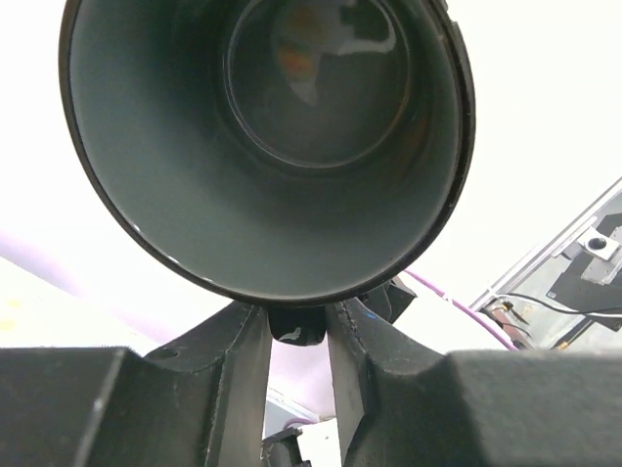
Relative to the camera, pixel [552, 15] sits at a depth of 0.600 m.
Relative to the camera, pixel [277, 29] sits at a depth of 0.127 m.
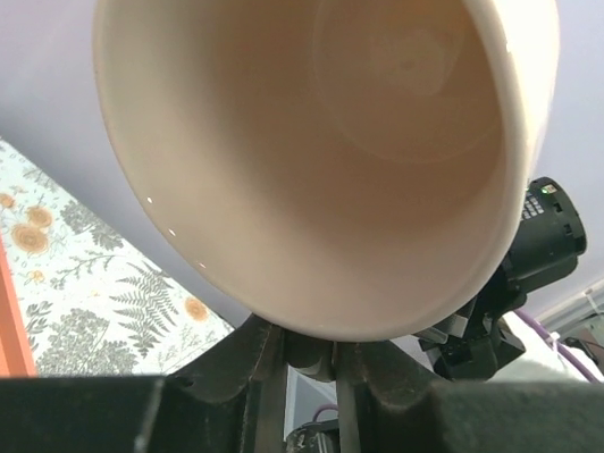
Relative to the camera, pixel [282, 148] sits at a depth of 0.137 m.
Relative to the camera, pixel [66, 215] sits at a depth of 0.586 m.
